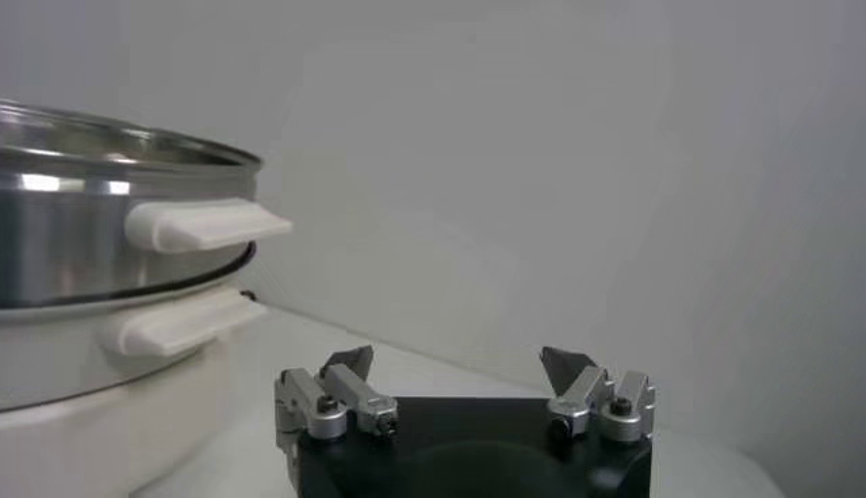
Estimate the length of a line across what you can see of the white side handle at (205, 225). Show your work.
Actual size ~ 9.5 cm
Edges: (125, 229), (289, 221)
Size in pixels = sqrt((289 - 125)**2 + (229 - 221)**2) = 164 px
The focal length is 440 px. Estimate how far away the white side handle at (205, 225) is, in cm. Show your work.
Depth = focal length * actual size / size in pixels = 440 * 9.5 / 164 = 25.5 cm
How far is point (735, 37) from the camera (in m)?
0.441
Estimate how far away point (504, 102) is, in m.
0.508
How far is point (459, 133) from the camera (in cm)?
52.7
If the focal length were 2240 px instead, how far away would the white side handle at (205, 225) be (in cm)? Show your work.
Depth = focal length * actual size / size in pixels = 2240 * 9.5 / 164 = 129.8 cm
